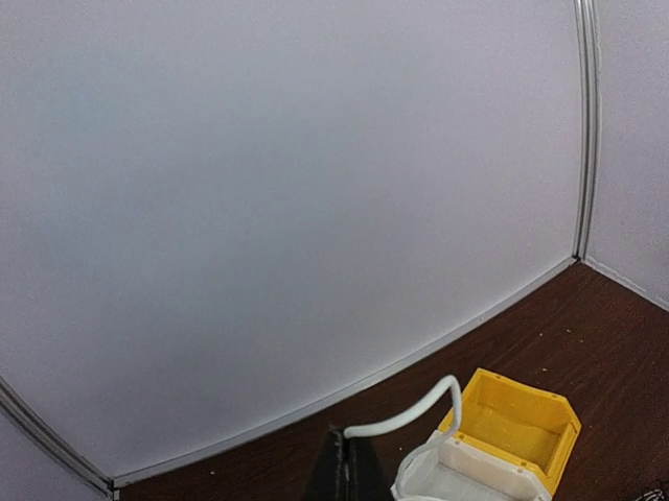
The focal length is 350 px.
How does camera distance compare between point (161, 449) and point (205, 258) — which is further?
point (161, 449)

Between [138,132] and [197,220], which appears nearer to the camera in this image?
[138,132]

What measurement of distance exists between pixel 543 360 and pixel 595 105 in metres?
0.543

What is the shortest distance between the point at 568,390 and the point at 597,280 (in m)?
0.330

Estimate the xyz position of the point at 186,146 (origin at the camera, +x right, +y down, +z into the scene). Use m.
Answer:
(-0.177, -0.130, 0.358)

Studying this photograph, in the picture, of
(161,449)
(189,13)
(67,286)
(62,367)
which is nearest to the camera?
(189,13)

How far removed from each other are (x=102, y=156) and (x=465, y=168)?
50.9cm

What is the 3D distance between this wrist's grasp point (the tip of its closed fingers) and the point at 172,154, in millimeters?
369

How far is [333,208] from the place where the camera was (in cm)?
46.4

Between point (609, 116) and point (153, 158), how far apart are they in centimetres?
83.3

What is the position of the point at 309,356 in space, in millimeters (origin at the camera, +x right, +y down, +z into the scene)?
(-54, 153, 550)

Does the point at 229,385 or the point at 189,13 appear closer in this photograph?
the point at 189,13

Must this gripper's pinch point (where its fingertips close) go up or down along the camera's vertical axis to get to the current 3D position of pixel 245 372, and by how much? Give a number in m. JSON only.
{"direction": "down", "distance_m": 0.119}

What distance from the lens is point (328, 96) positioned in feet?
1.311

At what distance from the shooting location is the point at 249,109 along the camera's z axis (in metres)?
0.369

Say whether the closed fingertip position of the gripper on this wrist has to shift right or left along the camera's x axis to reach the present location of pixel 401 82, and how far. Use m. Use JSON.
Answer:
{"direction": "right", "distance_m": 0.078}

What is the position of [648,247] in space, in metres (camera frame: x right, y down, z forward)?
(0.674, -0.029, 0.575)

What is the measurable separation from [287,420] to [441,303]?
1.131 ft

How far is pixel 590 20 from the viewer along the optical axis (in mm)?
477

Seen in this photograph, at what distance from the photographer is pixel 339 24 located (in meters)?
0.364

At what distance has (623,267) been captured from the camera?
658mm

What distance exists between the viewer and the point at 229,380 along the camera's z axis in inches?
19.91

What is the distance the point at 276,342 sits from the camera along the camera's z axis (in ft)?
1.687

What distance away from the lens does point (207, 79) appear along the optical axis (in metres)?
0.336

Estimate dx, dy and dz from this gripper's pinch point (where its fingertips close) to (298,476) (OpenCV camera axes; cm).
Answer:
(-6.9, 27.3, 36.9)

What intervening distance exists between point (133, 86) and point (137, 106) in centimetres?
2.5

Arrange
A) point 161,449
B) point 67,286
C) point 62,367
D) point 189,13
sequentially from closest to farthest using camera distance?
point 189,13
point 67,286
point 62,367
point 161,449
